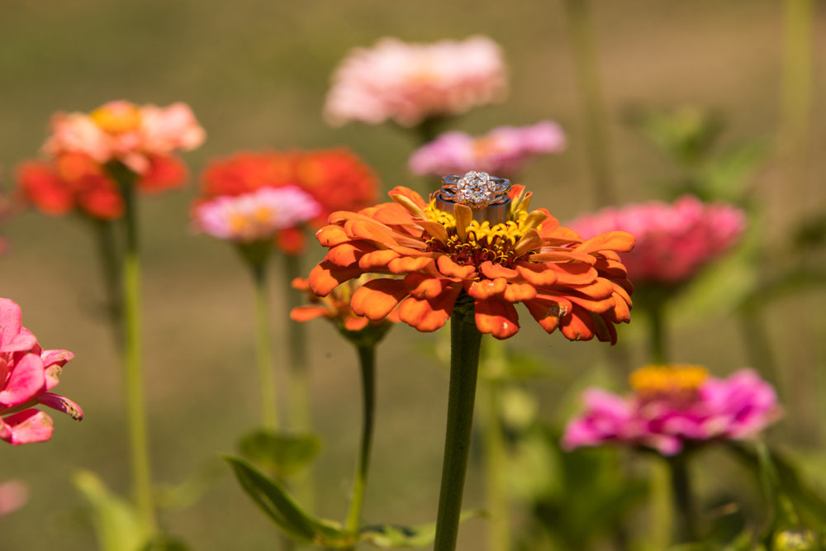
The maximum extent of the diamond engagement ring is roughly 0.02 m.
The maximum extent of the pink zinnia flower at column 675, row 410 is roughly 0.08 m.
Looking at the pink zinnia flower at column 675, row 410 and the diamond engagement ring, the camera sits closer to the diamond engagement ring.
